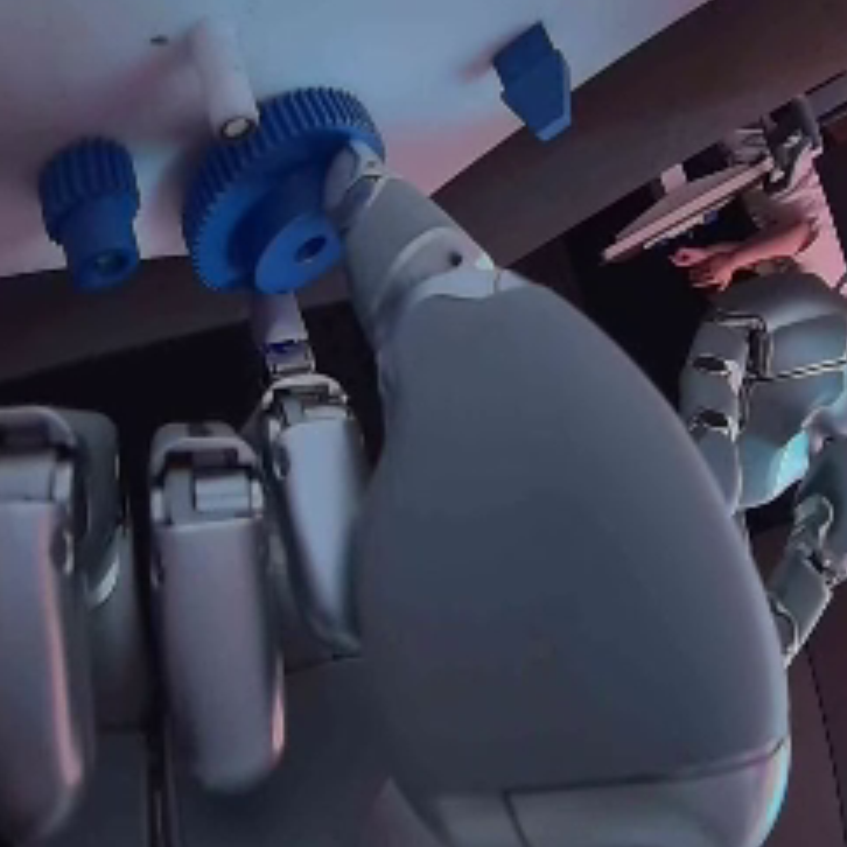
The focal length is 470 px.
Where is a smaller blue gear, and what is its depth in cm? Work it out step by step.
Pixel: (89, 201)
Endpoints: (76, 145), (111, 284)
Size in the image = sqrt((111 - 76)^2 + (284 - 145)^2) = 143 px
Actual size: about 2.5 cm
Depth = focal length * actual size / size in the image = 470 * 2.5 / 143 = 8.2 cm
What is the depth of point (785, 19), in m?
0.17
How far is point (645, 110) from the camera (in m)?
0.24
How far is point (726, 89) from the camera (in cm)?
25.2
